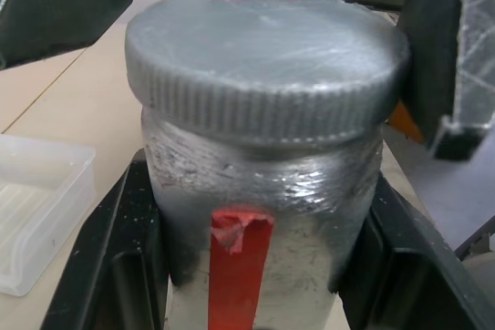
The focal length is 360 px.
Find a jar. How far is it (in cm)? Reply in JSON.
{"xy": [287, 157], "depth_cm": 5.3}
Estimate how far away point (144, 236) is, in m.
0.06
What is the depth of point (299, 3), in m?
0.07
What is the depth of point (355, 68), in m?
0.05
